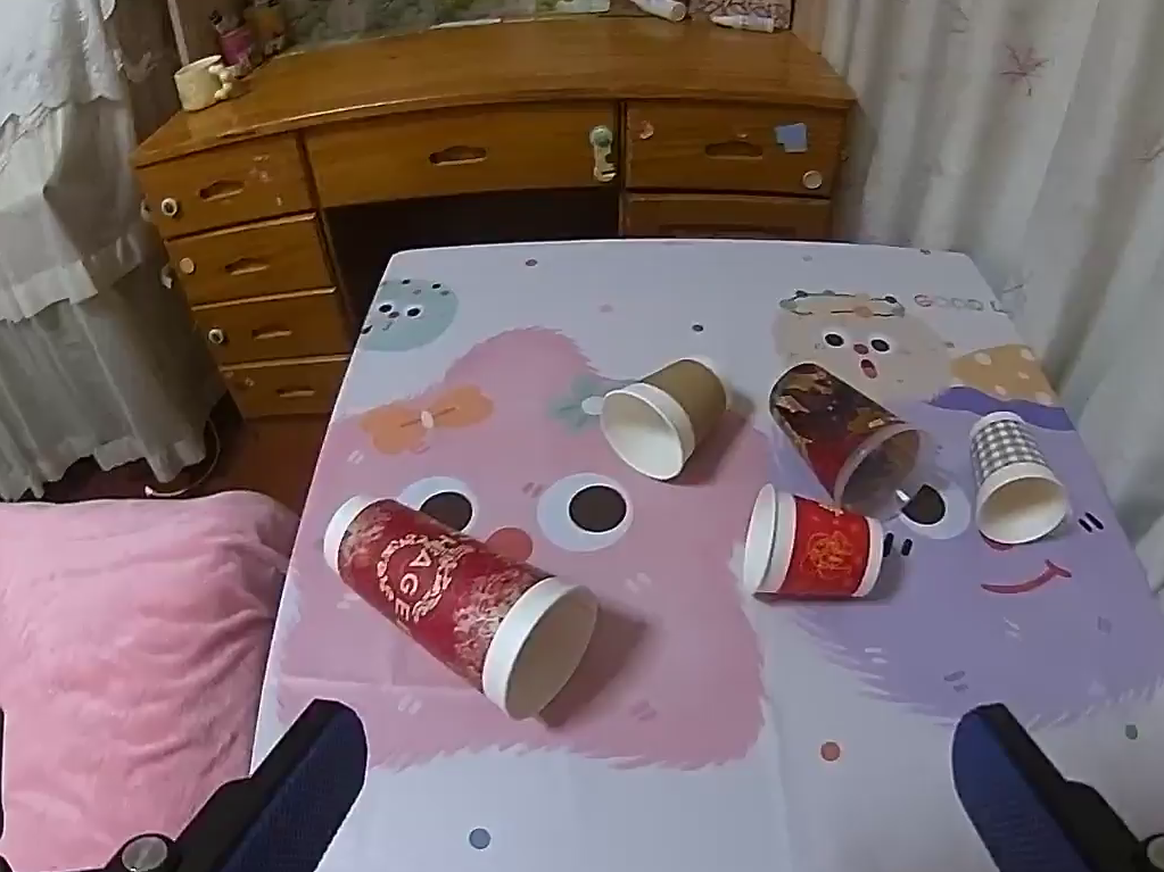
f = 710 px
**If the camera were pointing due south, would the tall red cup at pixel (506, 624) be east or west of the wooden dresser?**
east

**To bring the tall red cup at pixel (506, 624) horizontally closer to the wooden dresser, is moving it leftward in the image the wrong way?**
yes

**If the rule is 'grab the wooden dresser unless it is closer to the camera than the short red cup at pixel (803, 547)', should the wooden dresser be grabbed?**
yes

**If you pan a magnifier downward starting at the photo's top edge, which of the wooden dresser or the tall red cup at pixel (506, 624) does it pass over first?**
the wooden dresser

**If both were the same real size, which would look smaller in the photo: the short red cup at pixel (803, 547) or the wooden dresser?**
the wooden dresser

